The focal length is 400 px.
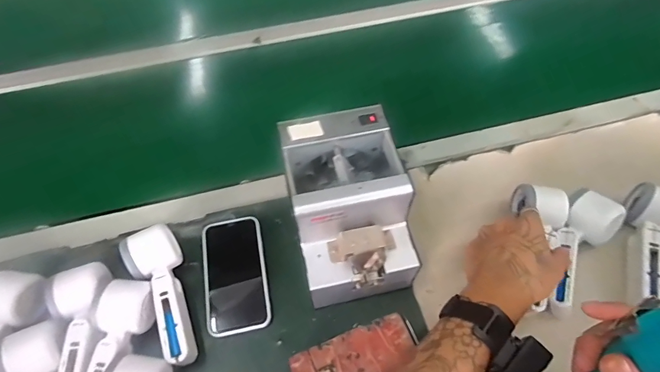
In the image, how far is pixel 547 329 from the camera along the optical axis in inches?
18.12

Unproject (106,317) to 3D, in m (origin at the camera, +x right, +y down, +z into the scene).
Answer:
(-0.242, 0.142, 0.432)

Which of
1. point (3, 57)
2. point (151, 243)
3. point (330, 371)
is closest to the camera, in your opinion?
point (330, 371)

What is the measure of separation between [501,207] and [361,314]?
0.792 feet

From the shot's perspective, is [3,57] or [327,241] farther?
[3,57]

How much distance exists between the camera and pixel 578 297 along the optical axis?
48.7 cm

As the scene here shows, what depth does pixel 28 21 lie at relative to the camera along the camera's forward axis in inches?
44.74

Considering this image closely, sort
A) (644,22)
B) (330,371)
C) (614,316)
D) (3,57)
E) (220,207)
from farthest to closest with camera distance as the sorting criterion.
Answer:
(3,57), (644,22), (220,207), (330,371), (614,316)

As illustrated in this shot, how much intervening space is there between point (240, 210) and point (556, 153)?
0.461 m

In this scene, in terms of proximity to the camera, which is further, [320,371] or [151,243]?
[151,243]

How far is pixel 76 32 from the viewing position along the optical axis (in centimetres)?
125.5

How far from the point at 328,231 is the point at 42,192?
3.501 feet

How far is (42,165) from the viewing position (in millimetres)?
1124

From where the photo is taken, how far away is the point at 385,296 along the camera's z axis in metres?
0.478

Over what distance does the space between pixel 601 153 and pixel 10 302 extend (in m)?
0.795

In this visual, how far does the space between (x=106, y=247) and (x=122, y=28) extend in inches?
43.98

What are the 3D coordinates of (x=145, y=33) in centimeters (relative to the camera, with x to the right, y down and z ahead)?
(-65.0, -53.8, 142.3)

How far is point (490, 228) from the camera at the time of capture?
1.446 ft

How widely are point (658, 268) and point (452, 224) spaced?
233 mm

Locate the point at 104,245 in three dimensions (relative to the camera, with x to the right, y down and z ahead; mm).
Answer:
(-295, 79, 525)

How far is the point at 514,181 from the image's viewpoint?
568mm

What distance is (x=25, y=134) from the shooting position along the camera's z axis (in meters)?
1.084
